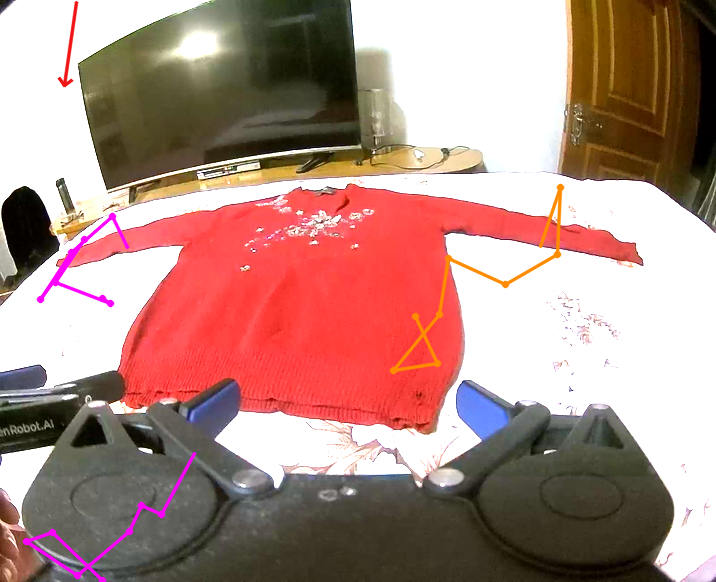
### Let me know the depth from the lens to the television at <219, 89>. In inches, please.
37.3

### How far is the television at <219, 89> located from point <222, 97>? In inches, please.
1.3

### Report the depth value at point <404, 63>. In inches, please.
42.6

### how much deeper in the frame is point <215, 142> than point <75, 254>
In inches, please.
20.2

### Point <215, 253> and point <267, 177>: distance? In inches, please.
27.9

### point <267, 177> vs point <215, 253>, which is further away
point <267, 177>

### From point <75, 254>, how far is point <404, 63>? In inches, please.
51.7

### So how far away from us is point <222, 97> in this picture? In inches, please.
38.0

